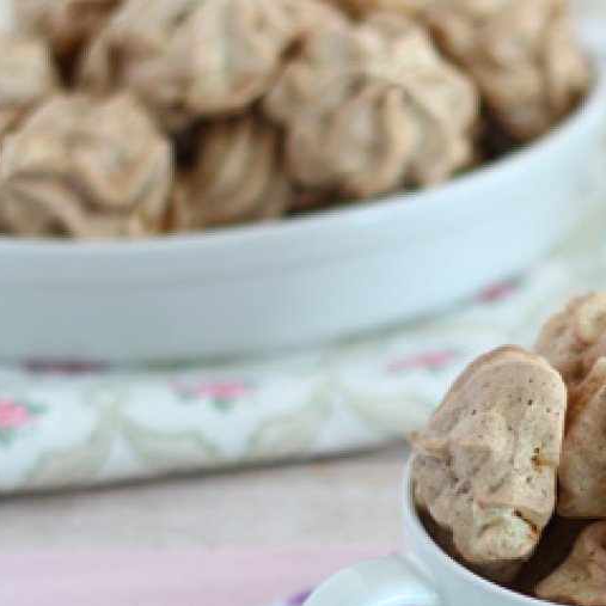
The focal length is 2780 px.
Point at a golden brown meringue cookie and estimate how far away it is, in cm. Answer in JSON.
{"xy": [491, 459], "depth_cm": 50.6}
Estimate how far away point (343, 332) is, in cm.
74.0
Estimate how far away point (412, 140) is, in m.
0.71
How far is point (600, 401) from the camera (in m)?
0.52
